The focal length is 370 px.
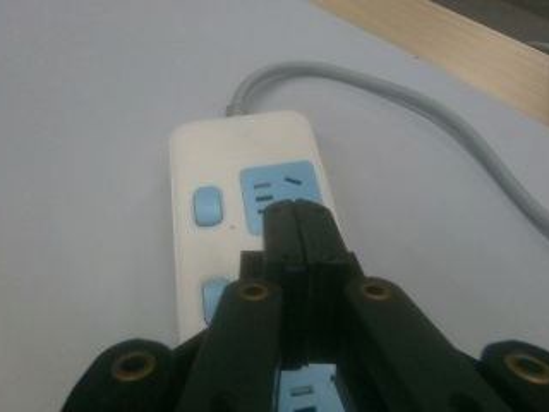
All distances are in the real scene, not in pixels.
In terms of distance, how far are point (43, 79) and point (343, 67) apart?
196mm

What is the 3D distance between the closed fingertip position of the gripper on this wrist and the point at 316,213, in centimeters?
0.9

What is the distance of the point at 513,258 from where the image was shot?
0.622 ft

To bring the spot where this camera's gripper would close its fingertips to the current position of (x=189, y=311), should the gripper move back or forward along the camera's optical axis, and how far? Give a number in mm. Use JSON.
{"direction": "forward", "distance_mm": 29}

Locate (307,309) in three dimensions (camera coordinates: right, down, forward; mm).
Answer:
(7, 23, 82)

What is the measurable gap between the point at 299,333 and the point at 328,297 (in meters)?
0.010

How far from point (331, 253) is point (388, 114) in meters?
0.171

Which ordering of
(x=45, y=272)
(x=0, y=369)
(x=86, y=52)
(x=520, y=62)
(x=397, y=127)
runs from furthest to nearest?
(x=520, y=62), (x=86, y=52), (x=397, y=127), (x=45, y=272), (x=0, y=369)

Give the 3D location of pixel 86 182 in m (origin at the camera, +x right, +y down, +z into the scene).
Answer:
(-0.103, -0.013, 0.200)

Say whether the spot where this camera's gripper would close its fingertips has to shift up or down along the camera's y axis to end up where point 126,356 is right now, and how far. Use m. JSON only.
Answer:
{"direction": "down", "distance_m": 0.017}

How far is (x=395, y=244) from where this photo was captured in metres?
0.190

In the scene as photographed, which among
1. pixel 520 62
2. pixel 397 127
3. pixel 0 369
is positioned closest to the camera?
pixel 0 369

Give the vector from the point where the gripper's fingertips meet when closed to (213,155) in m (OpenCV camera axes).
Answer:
(-0.033, -0.031, 0.064)

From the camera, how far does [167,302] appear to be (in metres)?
0.171

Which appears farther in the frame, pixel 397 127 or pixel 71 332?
pixel 397 127

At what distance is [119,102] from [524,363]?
23.6 cm

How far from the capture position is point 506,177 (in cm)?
20.7

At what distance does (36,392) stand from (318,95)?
0.213 metres

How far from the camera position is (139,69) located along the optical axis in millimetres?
243

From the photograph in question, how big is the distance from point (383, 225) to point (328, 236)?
111 mm

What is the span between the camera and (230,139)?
181mm

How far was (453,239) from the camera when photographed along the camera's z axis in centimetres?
19.3

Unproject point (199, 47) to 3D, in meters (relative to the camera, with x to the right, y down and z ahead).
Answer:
(-0.052, -0.110, 0.256)

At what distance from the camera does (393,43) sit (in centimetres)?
28.6

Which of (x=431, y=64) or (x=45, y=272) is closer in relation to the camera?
(x=45, y=272)

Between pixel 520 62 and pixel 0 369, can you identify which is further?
pixel 520 62

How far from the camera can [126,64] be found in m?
0.245
